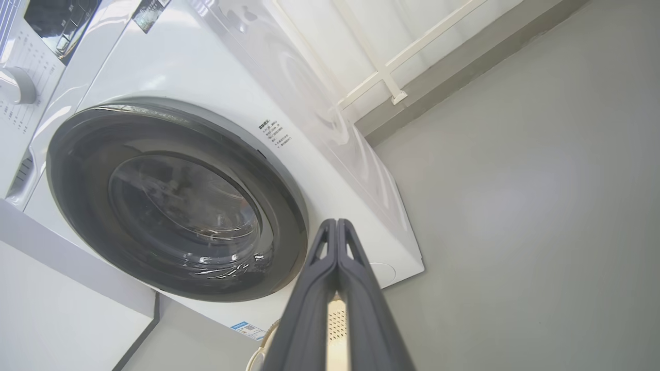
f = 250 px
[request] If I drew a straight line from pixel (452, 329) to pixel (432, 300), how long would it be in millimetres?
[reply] 68
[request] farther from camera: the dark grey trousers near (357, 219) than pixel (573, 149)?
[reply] Not in view
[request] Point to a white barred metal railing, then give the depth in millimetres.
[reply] (381, 69), 1064 mm
